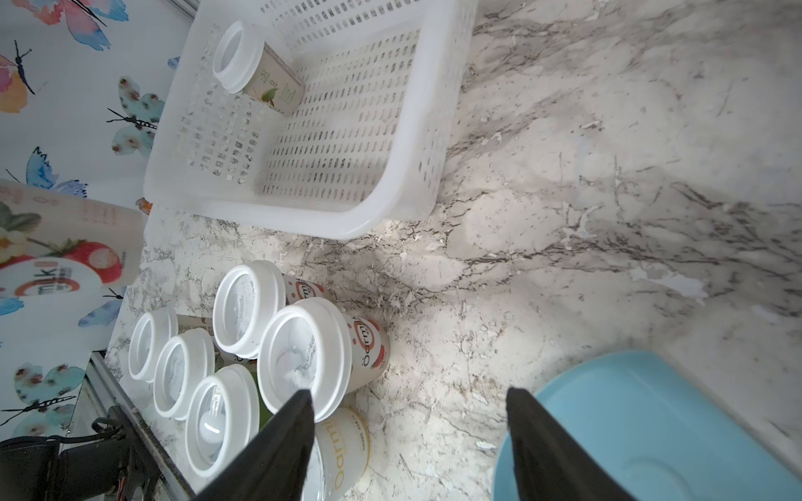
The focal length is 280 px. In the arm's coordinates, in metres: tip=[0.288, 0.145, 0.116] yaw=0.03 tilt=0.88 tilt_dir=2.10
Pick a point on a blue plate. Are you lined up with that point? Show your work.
Blue plate: at (650, 433)
Going straight down, the gripper lands at: (488, 373)
Gap right in the picture ≈ 0.079 m
Gap up in the picture ≈ -0.021 m
Picture right, in the arm's axes = (cos(yaw), sin(yaw)) = (cos(0.03), sin(0.03)) = (1.000, 0.030)
Picture up, in the arm's axes = (-sin(yaw), cos(yaw)) = (-0.030, 1.000)
Move = gap right * picture right + gap up * picture up = 0.079 * (1.000, 0.030) + (-0.021) * (-0.030, 1.000) = (0.080, -0.019) m
Target = tip + move = (0.288, 0.145) + (0.080, -0.019) = (0.368, 0.126) m
Distance to move = sqrt(0.080^2 + (-0.019)^2) = 0.082 m
Lined up (within 0.02 m)? 0.082 >= 0.02, so no
